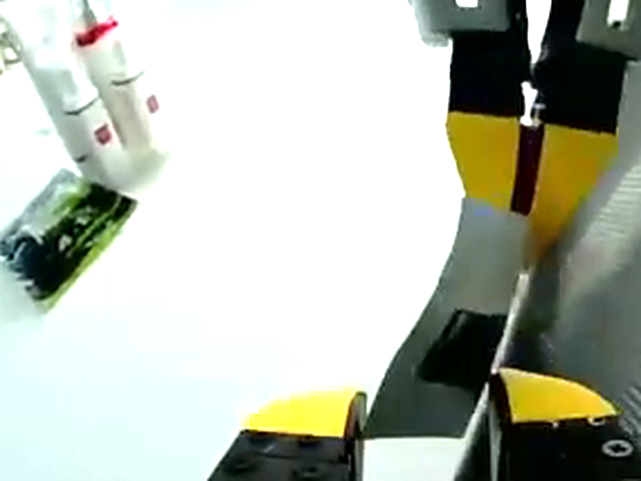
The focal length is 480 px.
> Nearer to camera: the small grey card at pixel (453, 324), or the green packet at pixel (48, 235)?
The small grey card.
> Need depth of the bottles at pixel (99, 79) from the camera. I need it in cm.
34.9 cm.
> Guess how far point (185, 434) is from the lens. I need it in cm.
21.9 cm.
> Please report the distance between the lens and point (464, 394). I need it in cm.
11.9 cm.
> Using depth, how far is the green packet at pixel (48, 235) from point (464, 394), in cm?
36.8 cm.
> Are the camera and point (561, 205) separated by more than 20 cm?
No.
